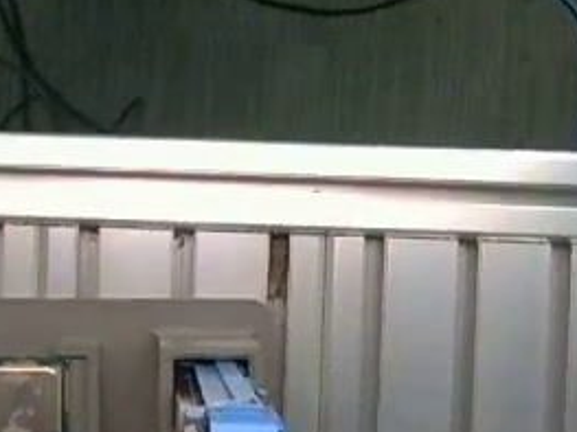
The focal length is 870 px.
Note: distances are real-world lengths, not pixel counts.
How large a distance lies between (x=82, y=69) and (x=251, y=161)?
880 mm

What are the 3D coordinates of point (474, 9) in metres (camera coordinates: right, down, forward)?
(0.257, -0.289, 1.276)

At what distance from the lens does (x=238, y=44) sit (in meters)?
1.219

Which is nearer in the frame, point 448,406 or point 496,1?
point 448,406

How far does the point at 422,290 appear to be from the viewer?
0.376 meters

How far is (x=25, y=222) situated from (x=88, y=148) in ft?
0.135

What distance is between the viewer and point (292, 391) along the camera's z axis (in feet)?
1.198

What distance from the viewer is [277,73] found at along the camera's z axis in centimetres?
122.6

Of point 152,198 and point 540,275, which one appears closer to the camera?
point 152,198

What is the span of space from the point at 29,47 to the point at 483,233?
0.938 metres

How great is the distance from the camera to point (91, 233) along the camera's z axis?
359 mm

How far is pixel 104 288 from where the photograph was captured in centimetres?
35.4

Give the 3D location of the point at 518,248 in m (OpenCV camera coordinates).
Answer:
(0.096, 0.014, 0.382)

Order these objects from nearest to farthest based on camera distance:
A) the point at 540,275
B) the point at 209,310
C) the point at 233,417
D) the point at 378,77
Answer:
the point at 233,417
the point at 209,310
the point at 540,275
the point at 378,77

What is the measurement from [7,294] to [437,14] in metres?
1.024

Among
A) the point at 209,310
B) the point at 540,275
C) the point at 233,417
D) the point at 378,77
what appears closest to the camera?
the point at 233,417

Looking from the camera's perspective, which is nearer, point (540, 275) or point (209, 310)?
point (209, 310)

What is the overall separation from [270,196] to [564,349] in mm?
141

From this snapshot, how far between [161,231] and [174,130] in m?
0.856

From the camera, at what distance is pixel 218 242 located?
36.3cm

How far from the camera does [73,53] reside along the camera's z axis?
118.3 centimetres

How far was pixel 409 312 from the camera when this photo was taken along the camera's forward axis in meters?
0.374

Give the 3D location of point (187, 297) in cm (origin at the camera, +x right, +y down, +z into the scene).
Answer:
(-4.3, 3.4, 36.3)
